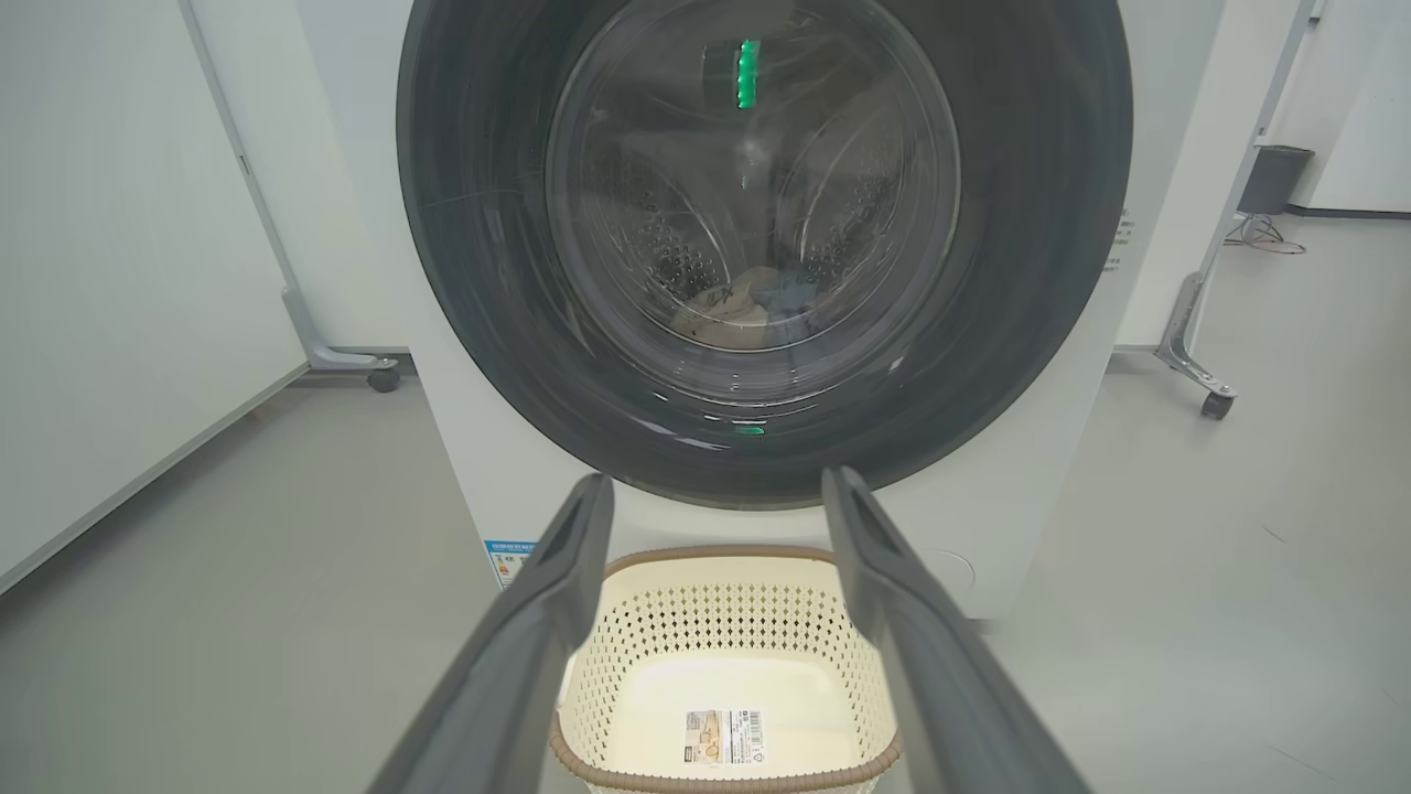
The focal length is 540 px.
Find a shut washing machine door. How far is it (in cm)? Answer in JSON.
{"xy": [474, 222], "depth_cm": 39.2}
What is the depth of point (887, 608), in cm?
7.7
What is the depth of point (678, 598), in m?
0.576
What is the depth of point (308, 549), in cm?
77.3
